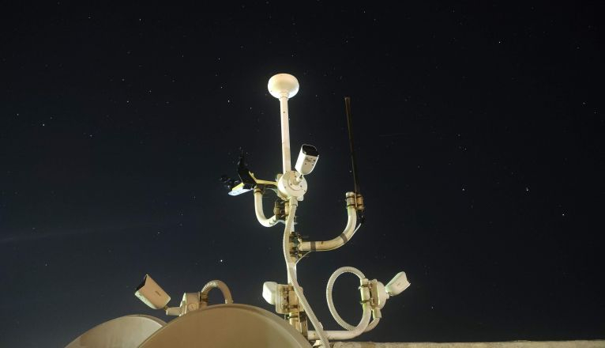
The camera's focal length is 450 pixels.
- I'm curious how wide the white plastic housing located at x=152, y=293 is. Reply in plain English.
- The breadth of the white plastic housing located at x=152, y=293 is about 0.08 metres.
- Please tell me the depth of the thin antenna rod as seen from the camera. Reply in plain English.
- Relative to the camera, the thin antenna rod sits at a depth of 1.92 metres.
- Checking: how far is the metal pipe elbow located at x=261, y=210 from my camera right now? Reply in plain English.
- The depth of the metal pipe elbow located at x=261, y=210 is 1.86 metres.
